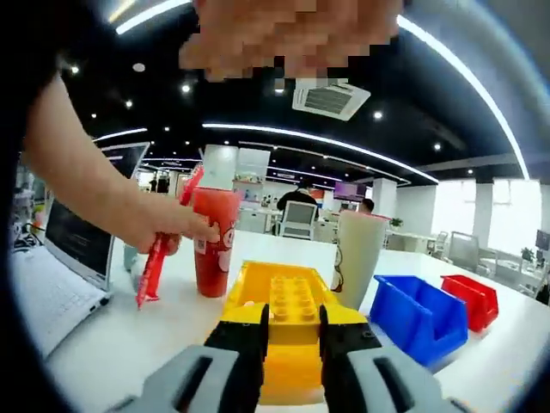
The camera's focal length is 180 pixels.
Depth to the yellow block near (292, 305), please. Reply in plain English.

The yellow block near (292, 305) appears at a camera distance of 0.11 metres.

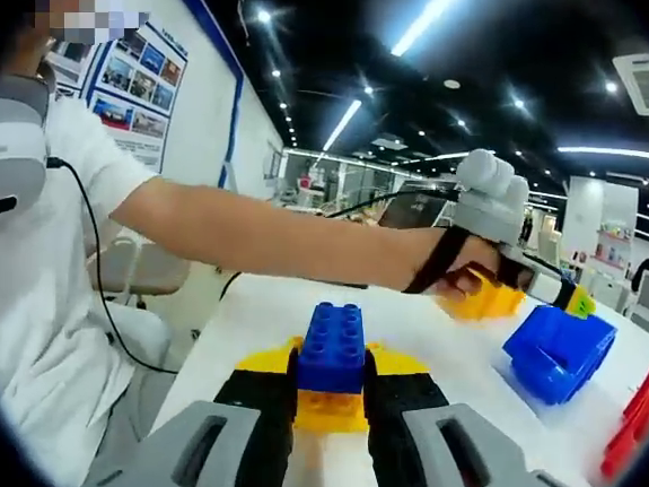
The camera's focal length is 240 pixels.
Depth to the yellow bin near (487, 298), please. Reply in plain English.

The yellow bin near (487, 298) appears at a camera distance of 0.31 metres.

